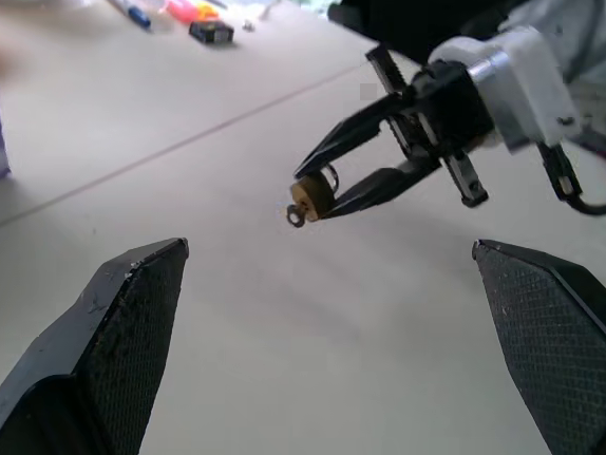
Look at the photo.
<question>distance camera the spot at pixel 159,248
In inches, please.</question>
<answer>Looks like 3.5 in.</answer>
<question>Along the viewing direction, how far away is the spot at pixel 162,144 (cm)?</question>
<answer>It's about 31.8 cm away.</answer>
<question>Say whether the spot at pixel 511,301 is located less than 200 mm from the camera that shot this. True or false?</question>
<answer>true</answer>
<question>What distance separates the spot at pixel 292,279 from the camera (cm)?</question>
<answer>The camera is 25.8 cm from the spot at pixel 292,279.</answer>
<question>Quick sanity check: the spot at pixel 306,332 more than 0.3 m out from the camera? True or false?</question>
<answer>false</answer>
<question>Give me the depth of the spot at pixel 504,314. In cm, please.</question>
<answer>It's roughly 9.0 cm from the lens.</answer>
